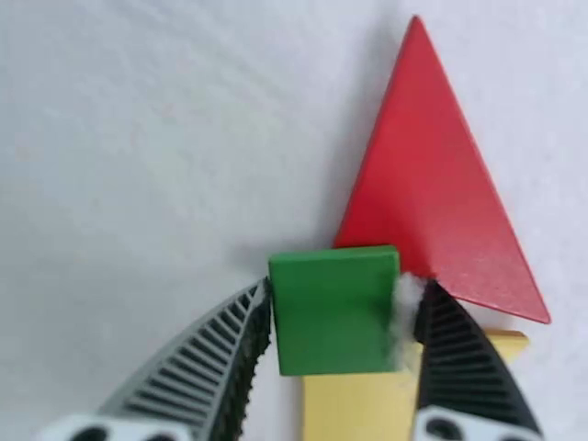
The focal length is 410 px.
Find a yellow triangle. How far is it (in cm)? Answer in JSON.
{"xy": [354, 410], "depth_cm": 14.3}
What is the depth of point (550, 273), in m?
0.126
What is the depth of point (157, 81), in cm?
11.9
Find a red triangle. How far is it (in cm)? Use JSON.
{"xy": [432, 194], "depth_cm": 11.8}
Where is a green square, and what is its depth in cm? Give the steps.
Position in the image: (333, 310)
Edge pixels: (333, 249), (338, 373)
Size in the image = √((338 − 333)² + (373 − 249)²) = 124 px
Actual size ≈ 3.9 cm
Depth = focal length × actual size ÷ size in the image = 410 × 3.9 ÷ 124 = 12.9 cm
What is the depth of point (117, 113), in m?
0.122
